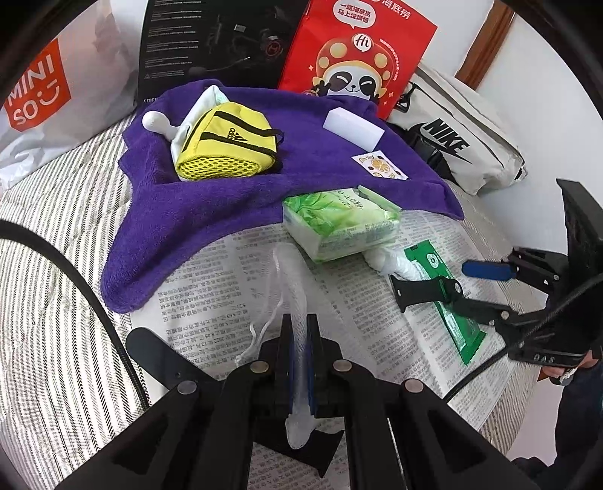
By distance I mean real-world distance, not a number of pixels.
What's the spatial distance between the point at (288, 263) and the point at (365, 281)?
6.4 cm

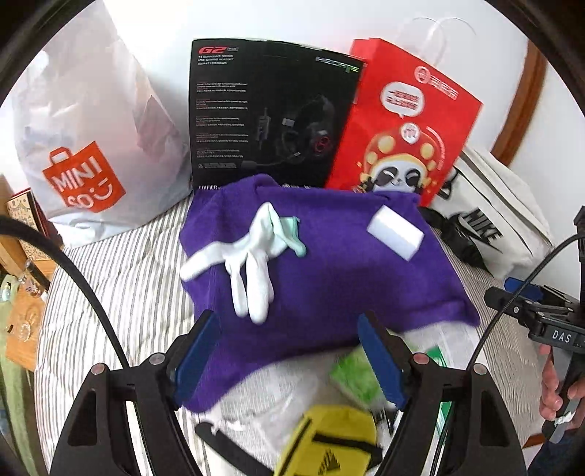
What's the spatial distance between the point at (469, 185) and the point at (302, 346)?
41.3 cm

